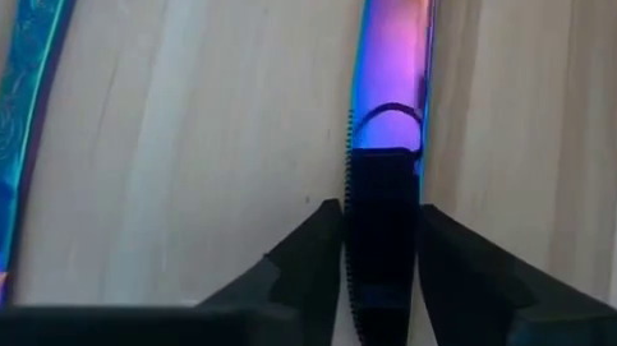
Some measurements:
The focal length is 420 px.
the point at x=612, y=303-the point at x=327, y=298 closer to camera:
The point at x=327, y=298.
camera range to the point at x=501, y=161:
109 millimetres.
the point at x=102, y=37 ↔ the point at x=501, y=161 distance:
114 millimetres.
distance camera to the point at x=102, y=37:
117 millimetres.
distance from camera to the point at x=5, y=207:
112 millimetres.
